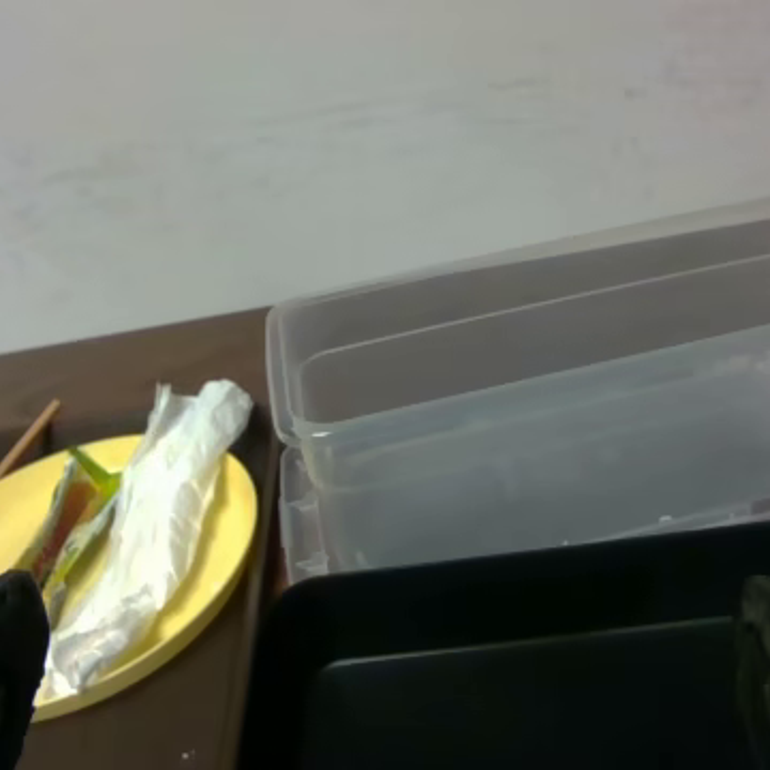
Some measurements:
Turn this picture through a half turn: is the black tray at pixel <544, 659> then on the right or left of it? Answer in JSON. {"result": "left"}
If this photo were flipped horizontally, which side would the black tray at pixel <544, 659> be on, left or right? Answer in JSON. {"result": "left"}
